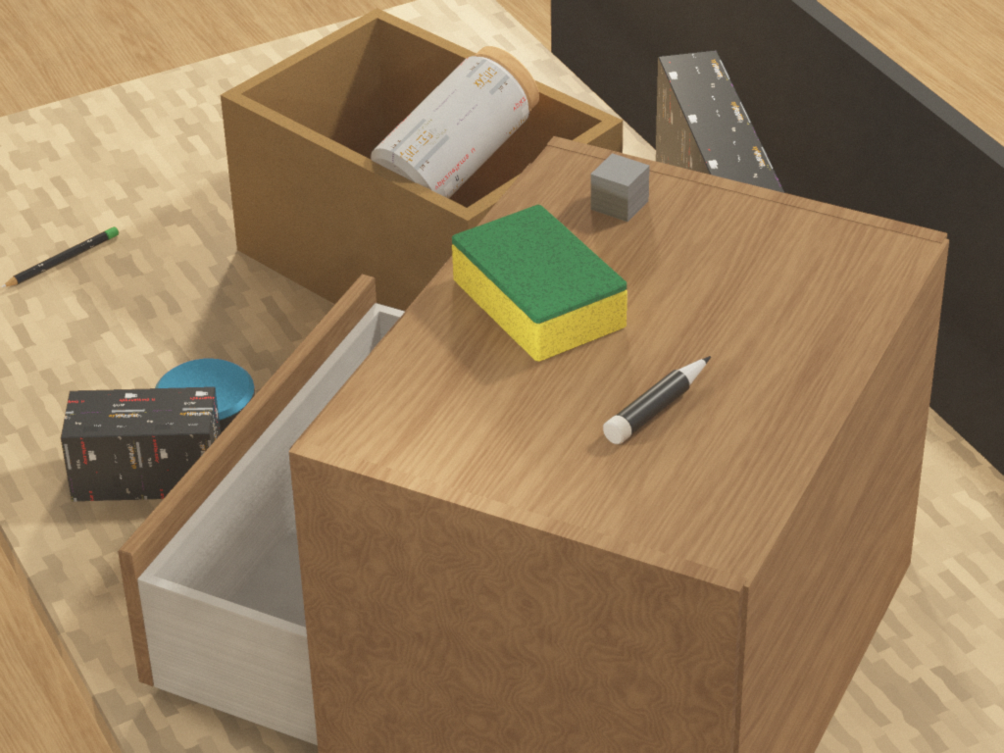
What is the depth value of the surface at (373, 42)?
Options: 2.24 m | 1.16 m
2.24 m

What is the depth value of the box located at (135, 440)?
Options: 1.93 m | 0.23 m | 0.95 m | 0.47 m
1.93 m

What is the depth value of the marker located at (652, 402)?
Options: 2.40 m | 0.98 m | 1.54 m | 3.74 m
1.54 m

